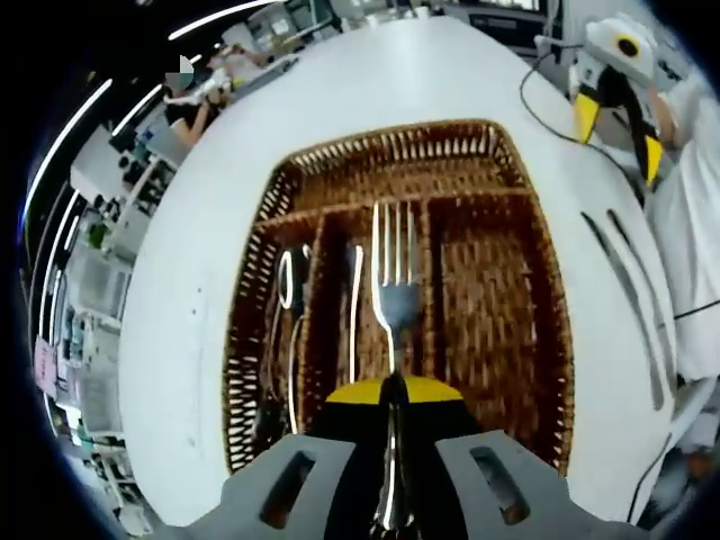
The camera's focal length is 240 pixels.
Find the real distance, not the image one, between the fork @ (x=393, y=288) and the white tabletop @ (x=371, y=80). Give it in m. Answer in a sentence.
It's about 0.474m.
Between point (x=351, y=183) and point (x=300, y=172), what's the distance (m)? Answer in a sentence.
It's about 0.069m.
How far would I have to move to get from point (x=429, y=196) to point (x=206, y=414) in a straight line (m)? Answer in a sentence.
It's about 0.343m.
